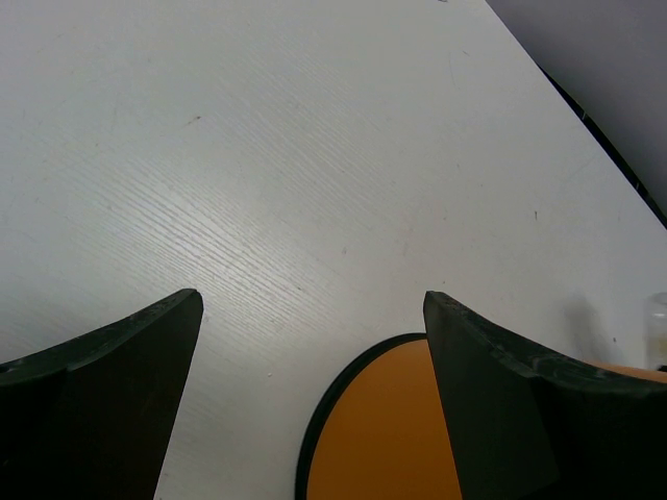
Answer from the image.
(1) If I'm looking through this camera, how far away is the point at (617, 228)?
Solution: 543 mm
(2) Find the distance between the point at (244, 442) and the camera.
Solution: 293 mm
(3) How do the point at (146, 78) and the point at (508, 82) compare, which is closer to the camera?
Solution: the point at (146, 78)
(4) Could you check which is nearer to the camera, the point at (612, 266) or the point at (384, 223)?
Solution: the point at (384, 223)
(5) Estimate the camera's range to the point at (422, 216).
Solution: 388 mm
